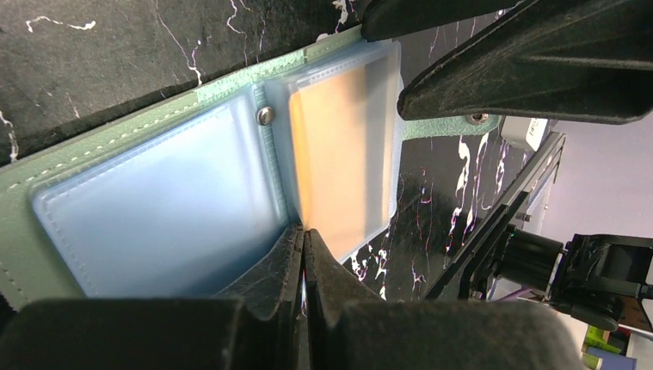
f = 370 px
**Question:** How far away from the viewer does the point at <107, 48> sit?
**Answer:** 83mm

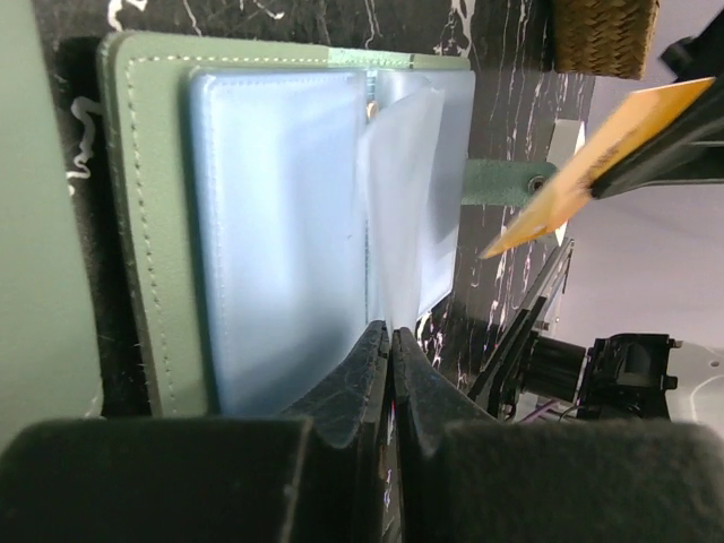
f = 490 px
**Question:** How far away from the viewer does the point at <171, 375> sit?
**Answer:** 94mm

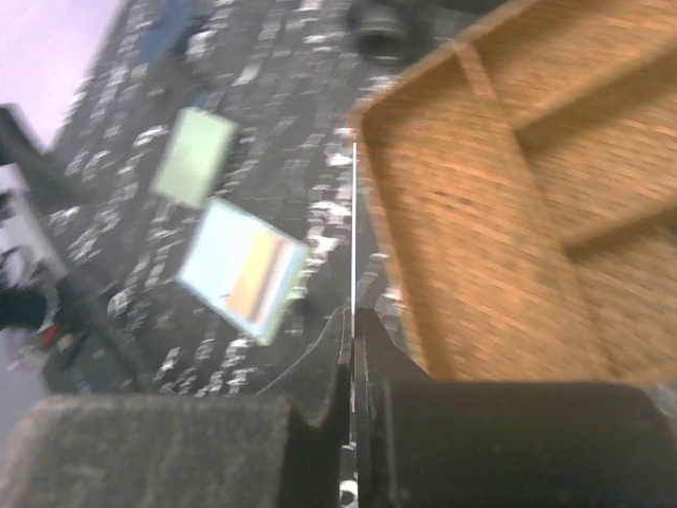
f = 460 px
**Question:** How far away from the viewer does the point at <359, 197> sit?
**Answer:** 420mm

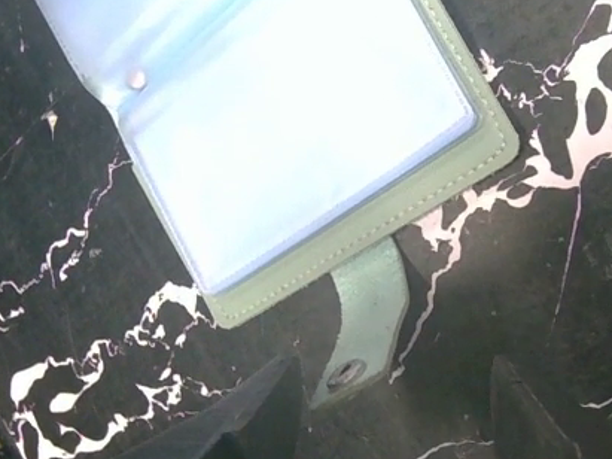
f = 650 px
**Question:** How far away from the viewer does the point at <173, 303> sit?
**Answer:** 212mm

